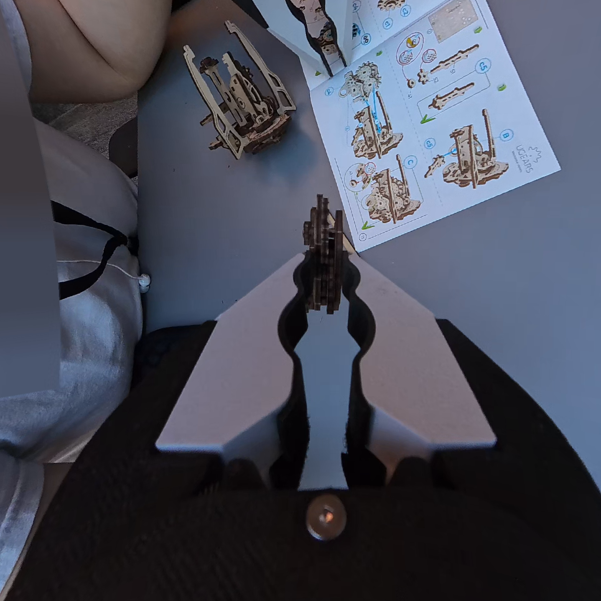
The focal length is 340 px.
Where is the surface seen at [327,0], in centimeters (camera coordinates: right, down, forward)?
(1.9, -20.3, 21.5)

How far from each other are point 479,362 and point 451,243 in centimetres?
16.5

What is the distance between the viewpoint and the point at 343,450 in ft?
0.860

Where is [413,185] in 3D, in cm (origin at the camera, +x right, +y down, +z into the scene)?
(8.5, -8.5, 23.6)

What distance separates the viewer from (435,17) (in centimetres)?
22.7

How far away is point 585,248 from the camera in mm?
181

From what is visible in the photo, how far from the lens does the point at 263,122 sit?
271mm

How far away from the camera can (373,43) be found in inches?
9.95

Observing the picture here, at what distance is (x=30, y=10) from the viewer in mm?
304

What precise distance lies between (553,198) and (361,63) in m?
0.181

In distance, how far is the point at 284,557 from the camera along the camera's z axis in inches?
1.91

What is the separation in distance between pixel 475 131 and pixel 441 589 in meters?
0.250

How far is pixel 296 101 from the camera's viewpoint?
0.294 meters

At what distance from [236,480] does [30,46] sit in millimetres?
425

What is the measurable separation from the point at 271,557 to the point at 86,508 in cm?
3.3

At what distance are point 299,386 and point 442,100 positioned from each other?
0.791 feet

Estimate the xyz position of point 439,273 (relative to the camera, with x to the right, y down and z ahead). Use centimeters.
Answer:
(9.9, -2.0, 22.5)

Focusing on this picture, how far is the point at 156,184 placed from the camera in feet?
1.295
